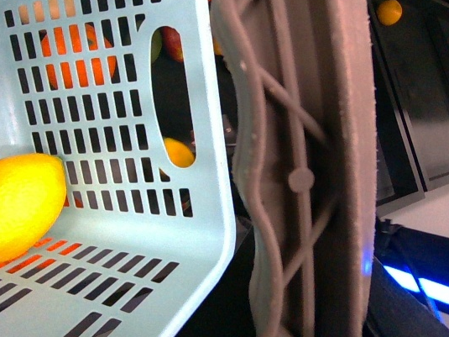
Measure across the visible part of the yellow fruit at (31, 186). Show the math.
Actual span ≈ 7.4 cm
Opposite edges: (31, 154), (31, 247)
Span in the image = 247 - 154 = 93 px
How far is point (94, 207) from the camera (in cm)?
28.8
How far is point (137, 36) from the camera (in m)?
0.245
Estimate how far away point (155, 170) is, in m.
0.266
